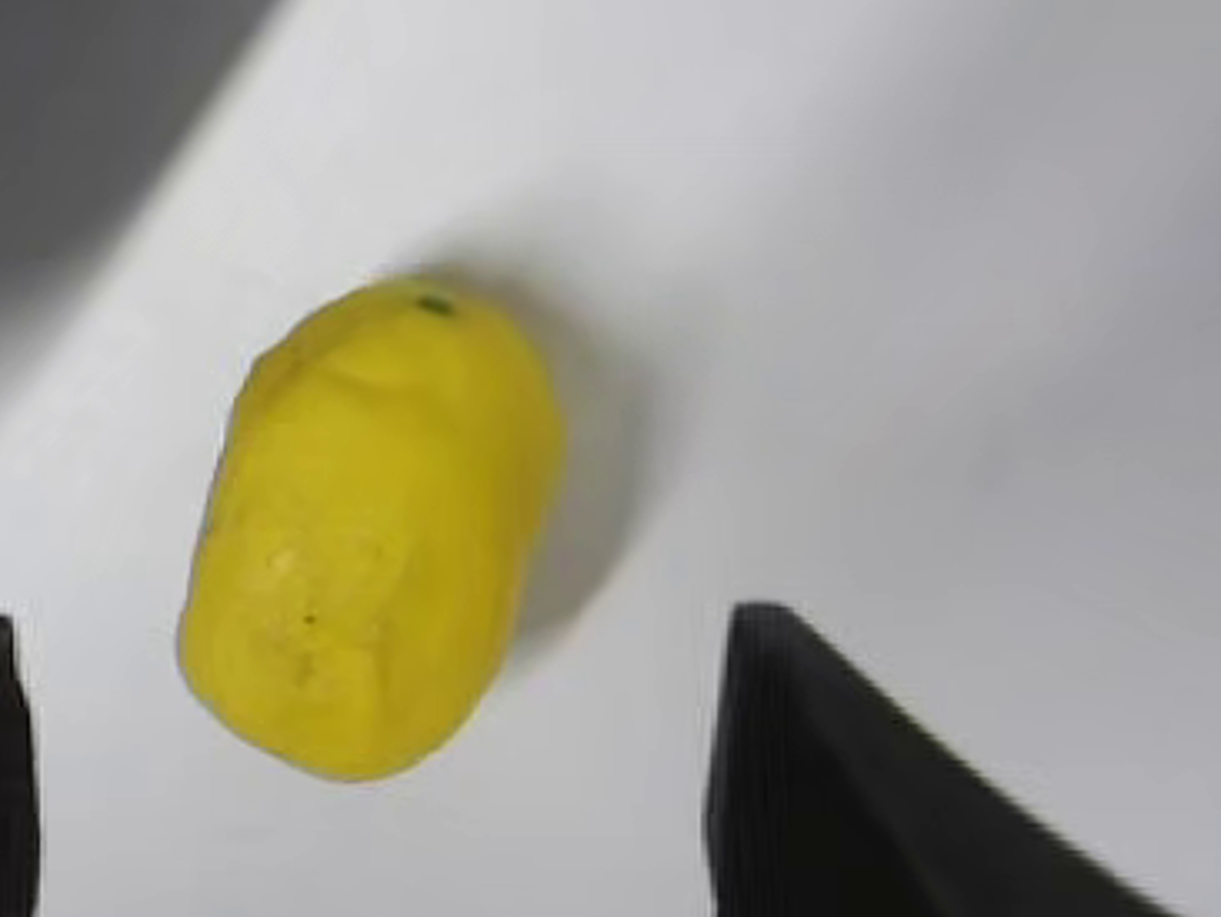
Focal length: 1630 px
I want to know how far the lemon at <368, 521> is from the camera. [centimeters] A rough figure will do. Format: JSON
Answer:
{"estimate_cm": 18}
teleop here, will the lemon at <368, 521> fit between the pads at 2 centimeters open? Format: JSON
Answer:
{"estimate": false}
